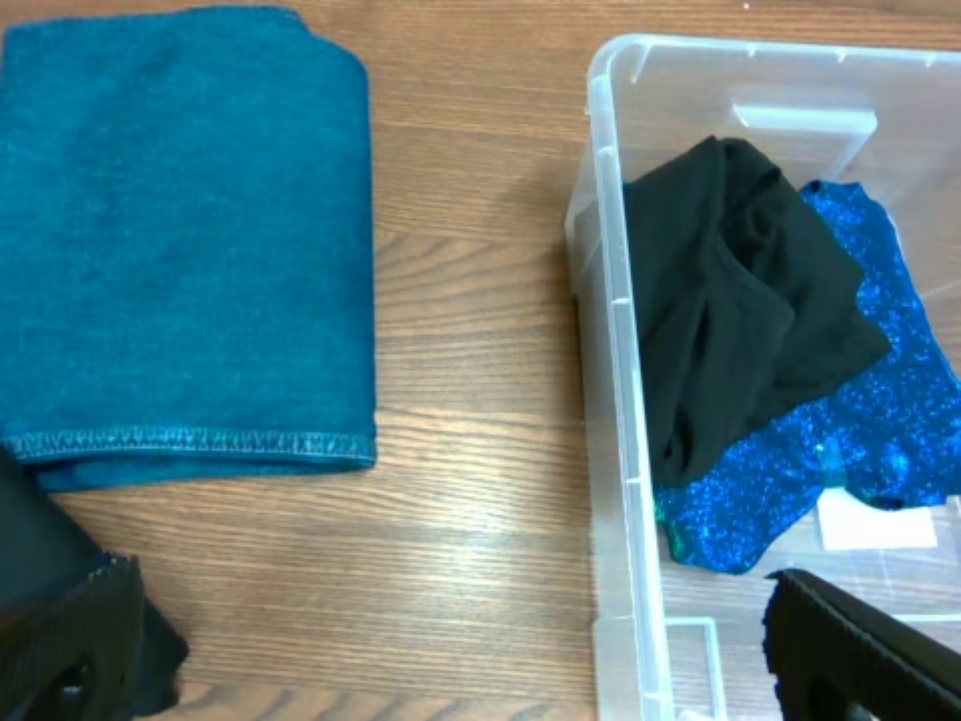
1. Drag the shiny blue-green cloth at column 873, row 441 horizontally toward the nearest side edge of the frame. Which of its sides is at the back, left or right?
left
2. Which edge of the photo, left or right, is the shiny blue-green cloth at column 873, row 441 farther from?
left
